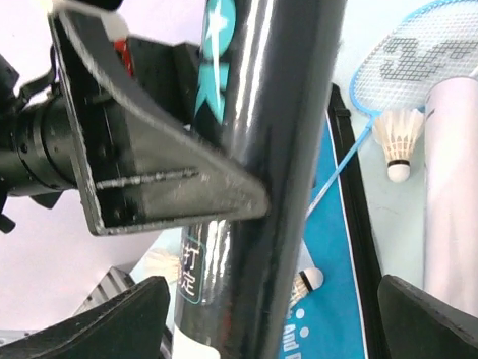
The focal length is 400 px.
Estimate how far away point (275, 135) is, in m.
0.18
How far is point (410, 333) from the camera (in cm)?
11.7
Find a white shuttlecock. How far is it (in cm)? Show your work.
Position in the image: (397, 127)
Edge pixels: (398, 110), (398, 182)
Apparent size = 182 - 110 = 72 px
Real size ≈ 8.6 cm
Depth = focal length × real size / apparent size = 400 × 8.6 / 72 = 47.8 cm
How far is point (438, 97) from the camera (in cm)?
44.7
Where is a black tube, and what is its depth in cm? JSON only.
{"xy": [275, 64], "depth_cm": 16.9}
